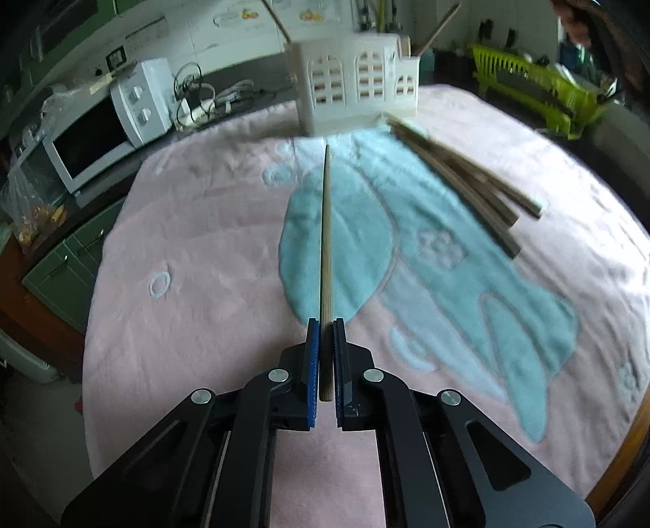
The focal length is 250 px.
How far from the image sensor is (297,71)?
0.246 metres

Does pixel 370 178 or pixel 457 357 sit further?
pixel 370 178

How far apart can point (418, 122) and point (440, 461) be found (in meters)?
0.415

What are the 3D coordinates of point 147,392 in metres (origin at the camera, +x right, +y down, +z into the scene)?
(-0.127, 0.092, 0.124)

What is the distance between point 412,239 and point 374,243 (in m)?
0.031

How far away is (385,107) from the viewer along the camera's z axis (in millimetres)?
308

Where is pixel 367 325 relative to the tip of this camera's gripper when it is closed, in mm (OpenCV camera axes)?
(24, 4, 18)

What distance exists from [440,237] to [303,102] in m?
0.245

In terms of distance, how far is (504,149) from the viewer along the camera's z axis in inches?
10.88

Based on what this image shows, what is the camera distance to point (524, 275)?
155 millimetres

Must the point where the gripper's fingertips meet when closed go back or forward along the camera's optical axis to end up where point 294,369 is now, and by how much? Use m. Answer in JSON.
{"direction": "back", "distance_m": 0.049}

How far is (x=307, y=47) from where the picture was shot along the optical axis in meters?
0.216

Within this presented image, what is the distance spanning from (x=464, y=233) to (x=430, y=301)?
76mm

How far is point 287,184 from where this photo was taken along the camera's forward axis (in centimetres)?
24.8

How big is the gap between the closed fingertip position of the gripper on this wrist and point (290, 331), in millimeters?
31

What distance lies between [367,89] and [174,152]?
1.187 ft

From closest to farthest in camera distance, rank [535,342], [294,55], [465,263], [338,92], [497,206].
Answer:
[535,342] < [465,263] < [497,206] < [294,55] < [338,92]

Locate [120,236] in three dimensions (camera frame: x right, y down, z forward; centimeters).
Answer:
(-26.3, -3.4, 23.7)

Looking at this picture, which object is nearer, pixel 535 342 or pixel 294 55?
pixel 535 342

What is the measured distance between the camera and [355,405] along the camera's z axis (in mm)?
65

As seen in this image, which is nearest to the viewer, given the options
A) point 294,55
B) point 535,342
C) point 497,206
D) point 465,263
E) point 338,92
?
point 535,342

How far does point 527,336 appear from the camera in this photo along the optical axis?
127 millimetres

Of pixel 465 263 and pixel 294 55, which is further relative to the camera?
pixel 294 55

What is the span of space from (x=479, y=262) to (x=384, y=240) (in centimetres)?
7.9

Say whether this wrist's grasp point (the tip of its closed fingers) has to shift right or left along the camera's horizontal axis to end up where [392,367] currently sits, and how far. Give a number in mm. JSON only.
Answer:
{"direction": "right", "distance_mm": 37}

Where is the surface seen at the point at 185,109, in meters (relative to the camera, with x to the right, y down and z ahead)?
(-0.406, -0.435, 0.531)

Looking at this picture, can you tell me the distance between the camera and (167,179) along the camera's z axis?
307 millimetres
